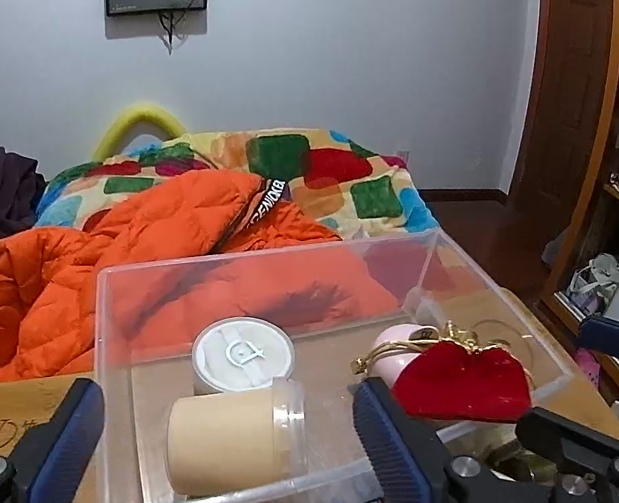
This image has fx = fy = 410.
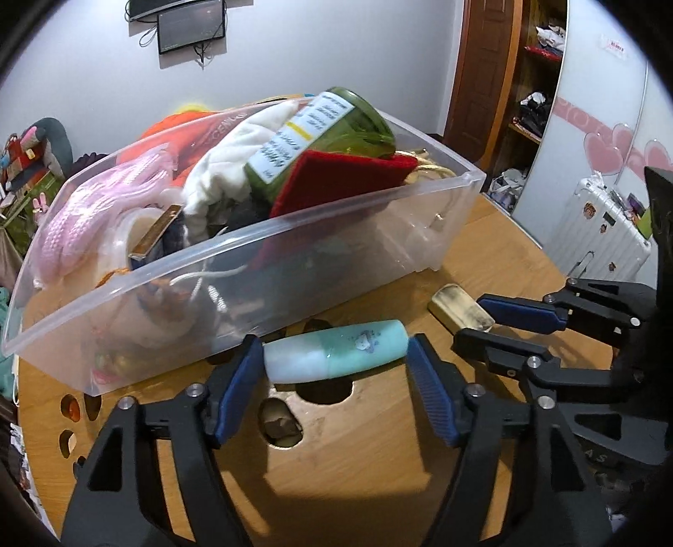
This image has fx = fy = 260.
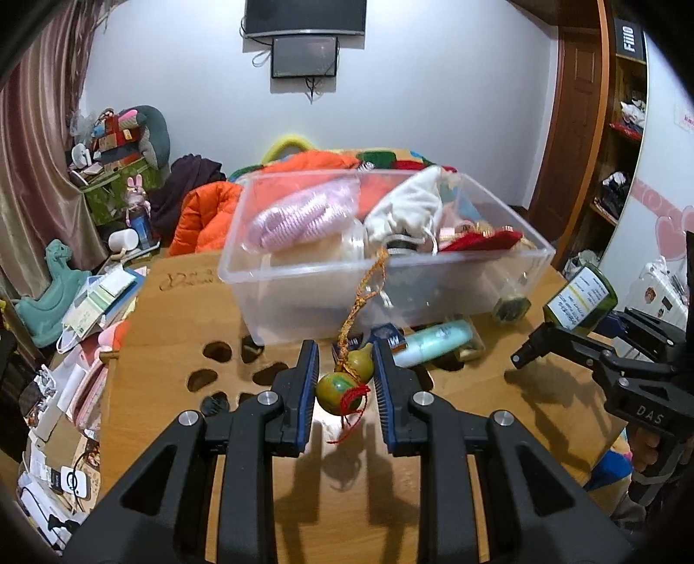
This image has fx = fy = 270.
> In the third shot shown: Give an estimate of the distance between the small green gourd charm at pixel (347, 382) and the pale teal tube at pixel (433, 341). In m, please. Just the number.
0.10
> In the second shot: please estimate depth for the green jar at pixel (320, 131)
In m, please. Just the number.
0.08
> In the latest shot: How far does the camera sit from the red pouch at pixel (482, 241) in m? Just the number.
0.16
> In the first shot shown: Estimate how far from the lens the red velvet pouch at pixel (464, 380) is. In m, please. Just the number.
0.21
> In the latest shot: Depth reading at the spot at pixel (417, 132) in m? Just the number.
1.65
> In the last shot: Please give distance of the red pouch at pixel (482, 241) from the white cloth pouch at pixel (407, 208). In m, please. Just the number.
0.07
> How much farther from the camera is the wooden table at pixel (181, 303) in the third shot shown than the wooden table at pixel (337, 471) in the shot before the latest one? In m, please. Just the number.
0.12
